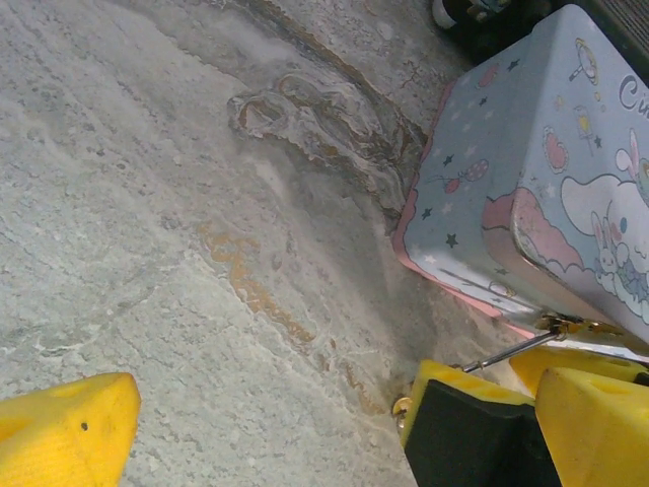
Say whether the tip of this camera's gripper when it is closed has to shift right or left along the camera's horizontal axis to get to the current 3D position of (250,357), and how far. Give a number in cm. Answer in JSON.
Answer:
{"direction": "left", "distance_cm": 3.5}

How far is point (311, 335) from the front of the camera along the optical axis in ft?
0.600

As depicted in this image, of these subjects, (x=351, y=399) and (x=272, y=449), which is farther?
(x=351, y=399)

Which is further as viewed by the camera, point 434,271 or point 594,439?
point 434,271

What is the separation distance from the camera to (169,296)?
0.156 meters

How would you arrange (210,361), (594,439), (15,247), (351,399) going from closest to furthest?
(594,439) → (15,247) → (210,361) → (351,399)

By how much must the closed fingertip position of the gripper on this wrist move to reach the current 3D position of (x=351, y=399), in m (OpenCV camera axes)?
(0.009, 0.039, 0.096)

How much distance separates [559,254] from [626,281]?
0.051 meters

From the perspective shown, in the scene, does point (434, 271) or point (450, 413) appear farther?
point (434, 271)

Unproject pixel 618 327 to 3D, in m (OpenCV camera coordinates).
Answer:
(0.127, 0.037, 0.173)

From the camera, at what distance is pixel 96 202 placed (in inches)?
5.78

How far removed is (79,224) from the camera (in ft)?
0.471

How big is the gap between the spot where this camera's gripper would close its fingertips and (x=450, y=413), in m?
0.075

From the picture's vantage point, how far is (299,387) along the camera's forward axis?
0.177 m

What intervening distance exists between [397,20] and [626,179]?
0.148 m

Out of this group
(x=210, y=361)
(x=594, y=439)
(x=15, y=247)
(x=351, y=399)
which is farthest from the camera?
(x=351, y=399)

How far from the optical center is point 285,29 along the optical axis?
0.633 ft

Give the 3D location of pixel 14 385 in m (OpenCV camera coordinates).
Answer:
(-0.104, 0.047, 0.130)

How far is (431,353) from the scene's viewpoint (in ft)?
0.705

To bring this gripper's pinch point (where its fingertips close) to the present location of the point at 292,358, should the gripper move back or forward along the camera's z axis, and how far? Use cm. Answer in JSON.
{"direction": "forward", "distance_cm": 8.4}

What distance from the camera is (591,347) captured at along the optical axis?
0.716 ft

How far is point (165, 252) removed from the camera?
15.7cm

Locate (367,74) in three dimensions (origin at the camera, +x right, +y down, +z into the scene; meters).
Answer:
(0.021, -0.092, 0.215)

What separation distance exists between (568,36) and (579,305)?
11.9 cm

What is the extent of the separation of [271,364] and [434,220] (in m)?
0.098

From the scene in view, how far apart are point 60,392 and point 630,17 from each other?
0.292 meters

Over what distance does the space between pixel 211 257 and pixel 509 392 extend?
13.0cm
